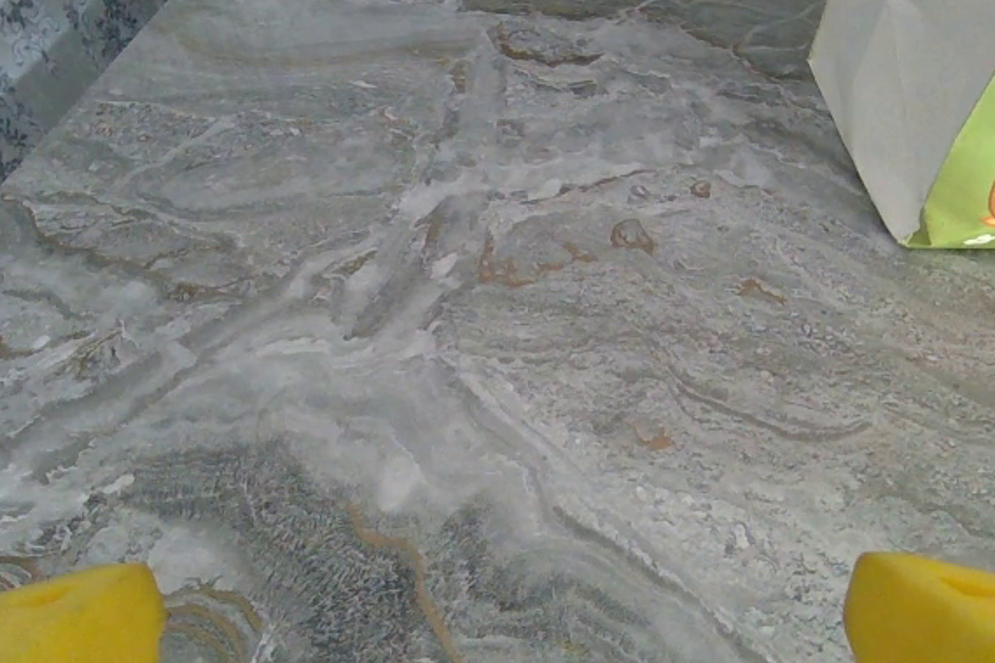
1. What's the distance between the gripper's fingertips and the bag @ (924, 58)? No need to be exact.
Around 8 in to the bag @ (924, 58).
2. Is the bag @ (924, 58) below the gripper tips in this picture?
No.
